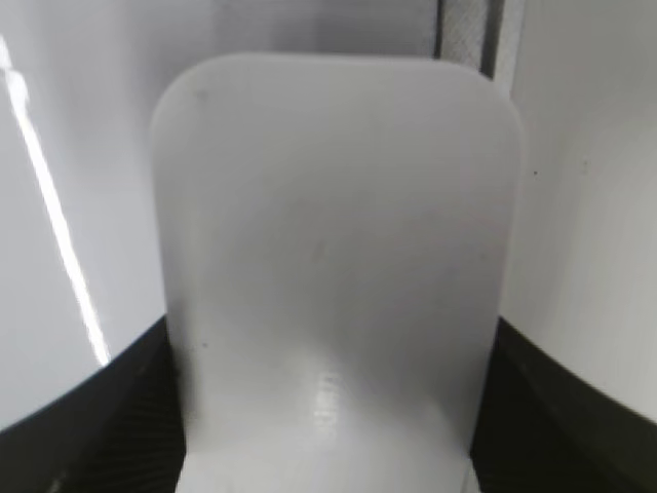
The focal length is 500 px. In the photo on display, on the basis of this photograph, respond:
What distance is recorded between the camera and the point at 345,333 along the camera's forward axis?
0.092 meters

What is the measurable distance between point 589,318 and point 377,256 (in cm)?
11.5

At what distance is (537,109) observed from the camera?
0.134 metres

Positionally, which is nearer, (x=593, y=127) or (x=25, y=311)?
(x=593, y=127)

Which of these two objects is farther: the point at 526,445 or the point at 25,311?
the point at 25,311

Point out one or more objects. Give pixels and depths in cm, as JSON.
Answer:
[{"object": "eraser", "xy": [335, 235], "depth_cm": 8.5}]

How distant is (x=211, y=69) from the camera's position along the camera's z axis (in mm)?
77

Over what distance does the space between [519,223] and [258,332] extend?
3.69 inches

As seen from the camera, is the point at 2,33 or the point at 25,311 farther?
the point at 25,311

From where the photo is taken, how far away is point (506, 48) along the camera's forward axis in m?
0.119

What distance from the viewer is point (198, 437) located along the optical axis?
103 millimetres

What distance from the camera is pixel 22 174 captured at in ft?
0.470

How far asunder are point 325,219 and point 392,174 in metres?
0.013

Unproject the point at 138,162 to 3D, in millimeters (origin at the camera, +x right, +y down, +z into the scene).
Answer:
(-53, -18, 140)

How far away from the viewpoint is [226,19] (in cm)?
12.2

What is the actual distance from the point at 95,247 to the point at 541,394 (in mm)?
130

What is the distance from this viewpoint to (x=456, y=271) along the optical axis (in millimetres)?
89

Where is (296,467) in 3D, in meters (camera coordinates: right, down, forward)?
(-0.007, 0.050, 0.105)
